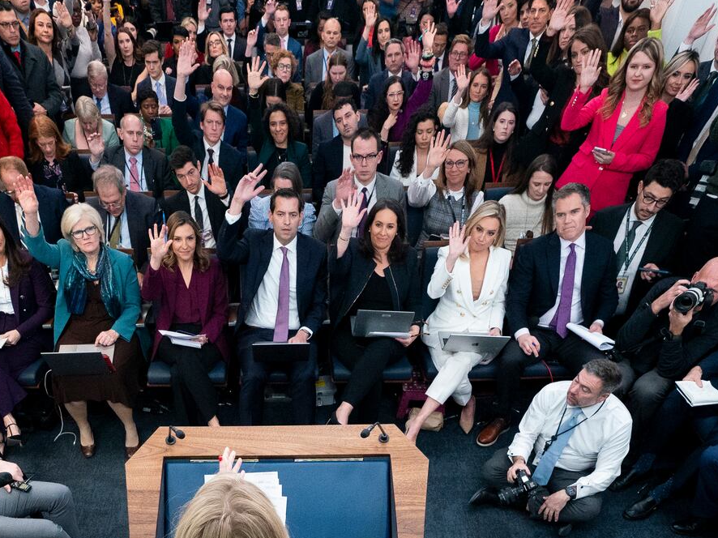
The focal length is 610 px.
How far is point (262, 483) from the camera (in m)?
2.045
